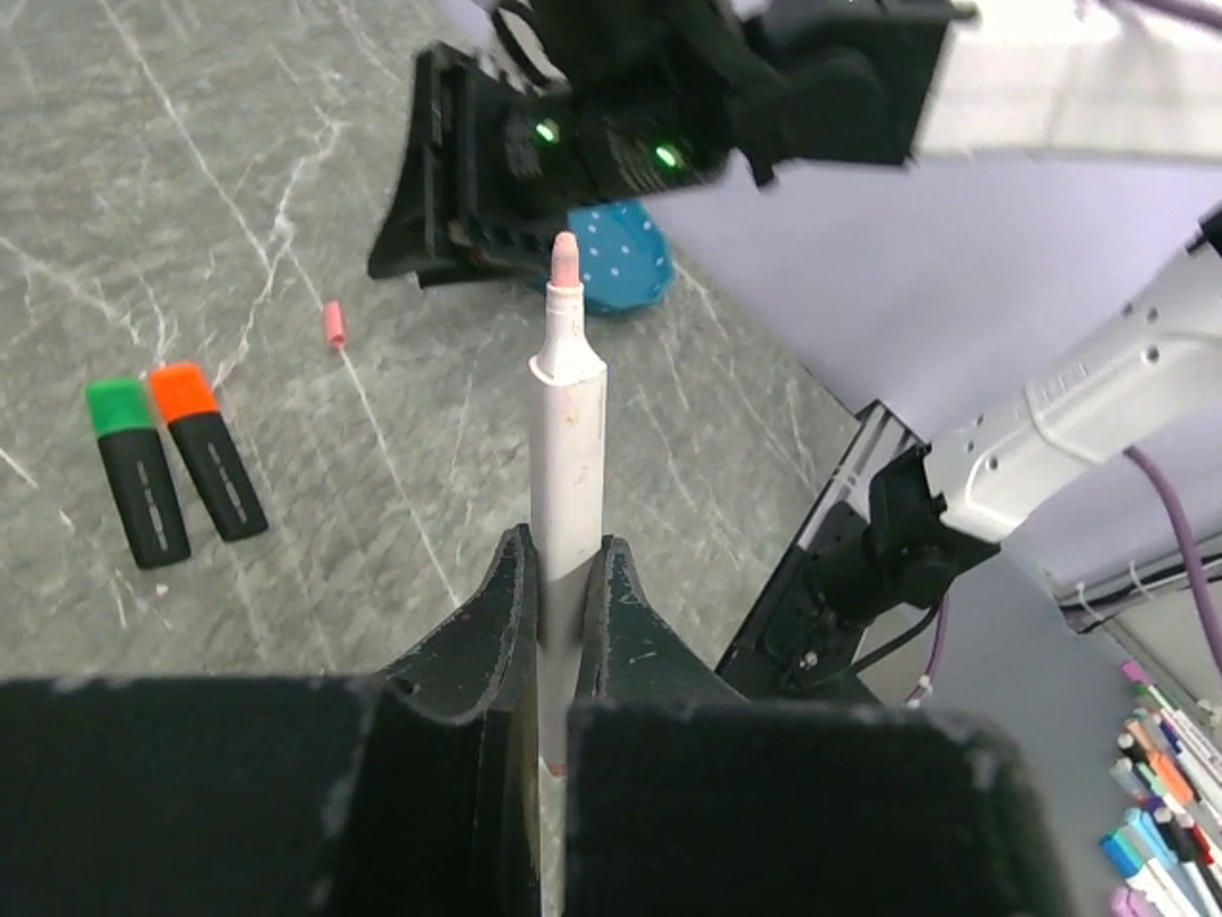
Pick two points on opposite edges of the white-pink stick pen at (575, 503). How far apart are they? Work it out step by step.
Actual size ≈ 1.2 cm
Endpoints: (531, 503), (602, 503)
Apparent size = 602 - 531 = 71 px
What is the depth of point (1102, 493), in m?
0.739
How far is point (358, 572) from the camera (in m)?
0.415
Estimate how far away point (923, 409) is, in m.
0.798
